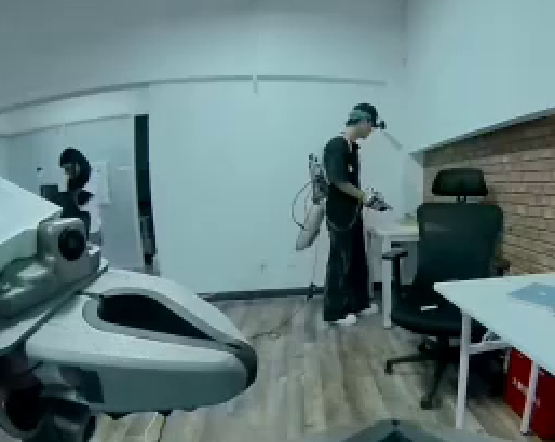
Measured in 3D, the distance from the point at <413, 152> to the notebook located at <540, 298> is 2.4 metres.
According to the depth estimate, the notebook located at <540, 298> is 0.7 metres from the camera.
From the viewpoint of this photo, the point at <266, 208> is 3.3 metres away.
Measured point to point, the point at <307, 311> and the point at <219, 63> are 2.5 metres apart.
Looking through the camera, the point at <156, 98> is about 3.3 metres away.
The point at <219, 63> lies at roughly 3.2 metres from the camera.
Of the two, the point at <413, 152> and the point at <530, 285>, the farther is the point at <413, 152>.
